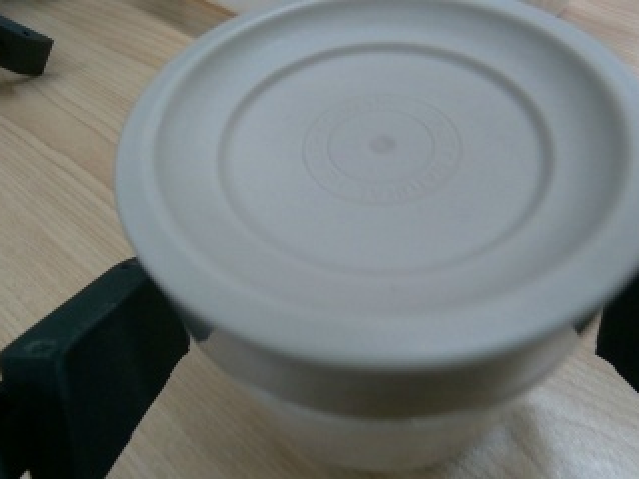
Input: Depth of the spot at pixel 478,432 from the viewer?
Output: It's roughly 11.3 cm from the lens.
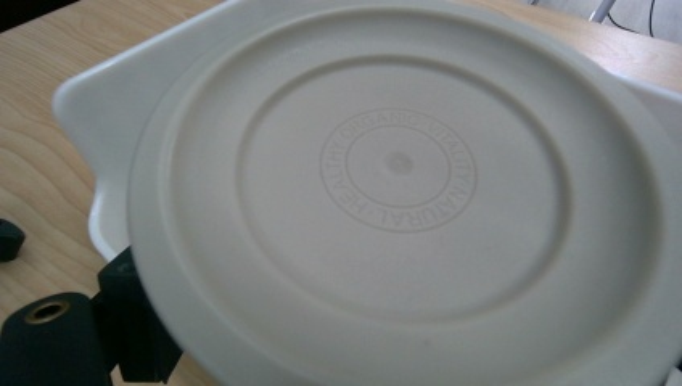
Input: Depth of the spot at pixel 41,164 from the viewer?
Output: It's roughly 21.5 cm from the lens.
